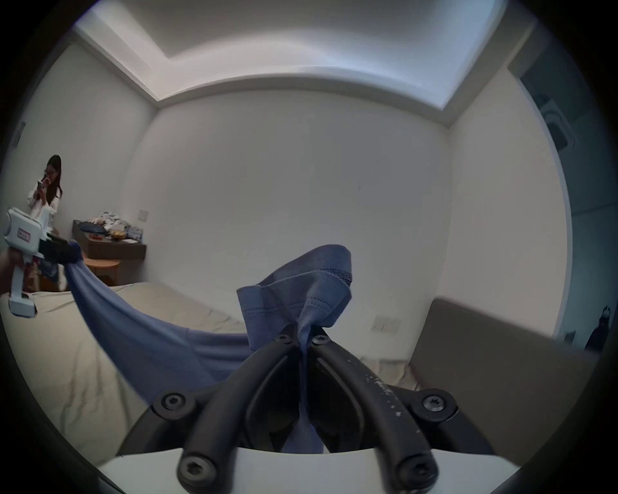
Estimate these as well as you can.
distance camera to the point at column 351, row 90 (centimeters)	105.1
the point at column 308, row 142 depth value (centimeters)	109.6
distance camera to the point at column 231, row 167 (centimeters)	114.5
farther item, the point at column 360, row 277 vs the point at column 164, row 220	point at column 164, row 220
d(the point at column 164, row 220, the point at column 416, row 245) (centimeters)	186.8
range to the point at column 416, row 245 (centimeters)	99.0
